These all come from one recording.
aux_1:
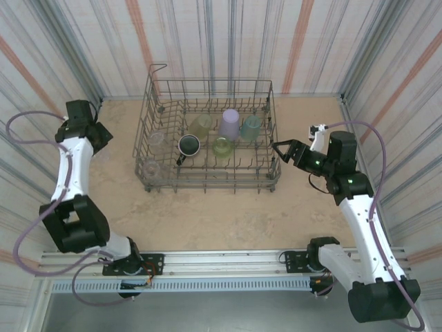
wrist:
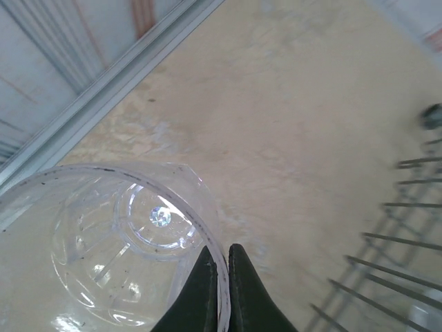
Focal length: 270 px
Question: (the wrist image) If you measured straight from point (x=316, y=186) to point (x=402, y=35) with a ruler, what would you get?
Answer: Approximately 25.2 cm.

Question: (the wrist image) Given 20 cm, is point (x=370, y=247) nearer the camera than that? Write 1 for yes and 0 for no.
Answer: 0

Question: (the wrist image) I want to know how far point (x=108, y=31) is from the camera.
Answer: Approximately 28.9 cm.

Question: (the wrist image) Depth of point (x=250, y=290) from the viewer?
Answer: Approximately 6.3 cm.

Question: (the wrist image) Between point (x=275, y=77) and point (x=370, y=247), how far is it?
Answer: Approximately 22.9 cm.

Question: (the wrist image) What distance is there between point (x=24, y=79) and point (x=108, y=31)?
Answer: Approximately 9.9 cm.

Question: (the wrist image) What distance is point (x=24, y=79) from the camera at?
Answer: Approximately 24.2 cm.

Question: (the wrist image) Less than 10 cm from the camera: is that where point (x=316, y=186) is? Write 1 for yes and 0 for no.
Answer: 0

